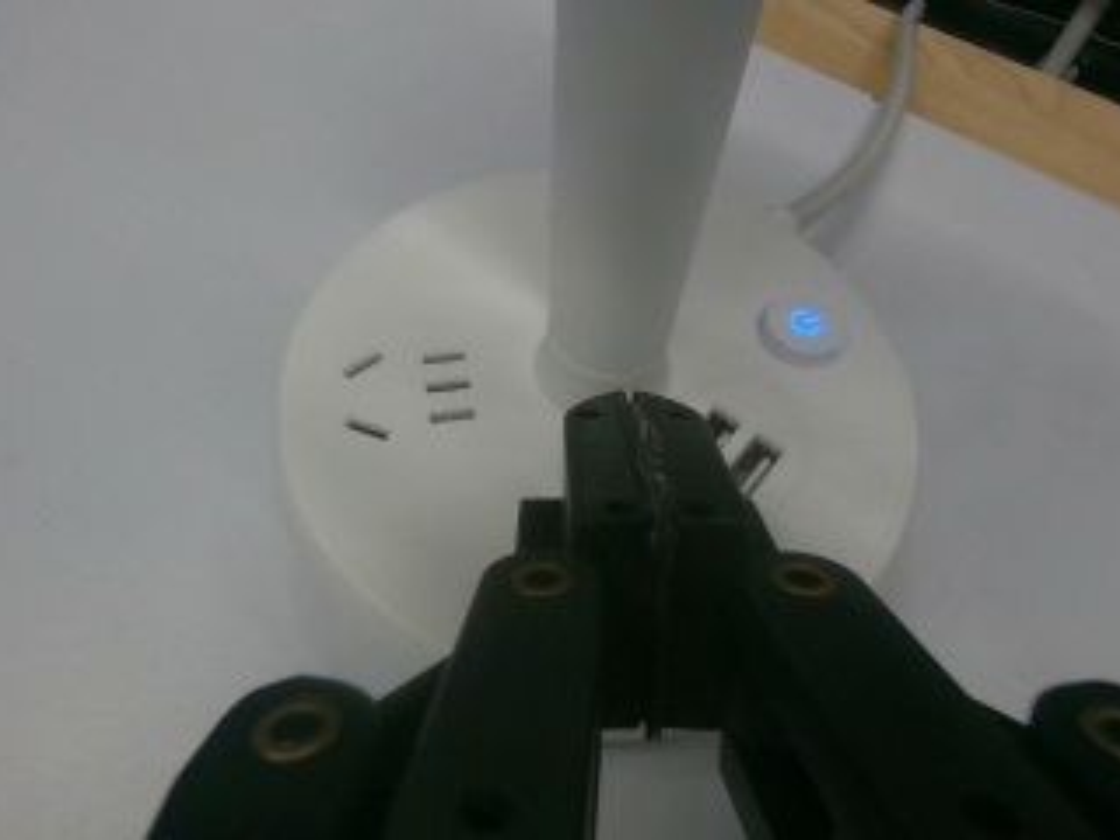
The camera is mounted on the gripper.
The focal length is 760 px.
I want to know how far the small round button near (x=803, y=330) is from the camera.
0.14 metres

